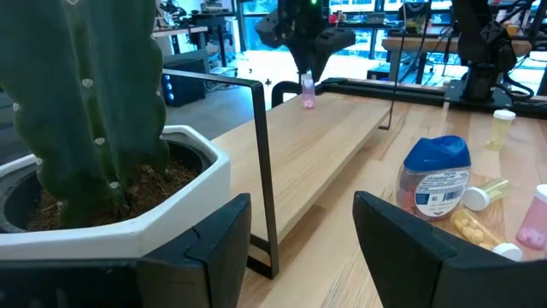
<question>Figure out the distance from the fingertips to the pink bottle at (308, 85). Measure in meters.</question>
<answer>Around 0.441 m</answer>
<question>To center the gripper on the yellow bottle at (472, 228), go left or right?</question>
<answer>Right</answer>
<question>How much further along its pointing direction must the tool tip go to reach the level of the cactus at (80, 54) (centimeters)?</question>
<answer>Around 2.1 cm</answer>
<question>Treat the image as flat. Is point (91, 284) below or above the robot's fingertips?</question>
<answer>Below</answer>
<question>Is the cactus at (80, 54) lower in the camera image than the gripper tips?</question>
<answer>No</answer>
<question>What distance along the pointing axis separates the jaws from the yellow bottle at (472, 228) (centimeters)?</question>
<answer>Around 15.1 cm</answer>
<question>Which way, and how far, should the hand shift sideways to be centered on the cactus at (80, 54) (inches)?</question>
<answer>3.5 in left</answer>
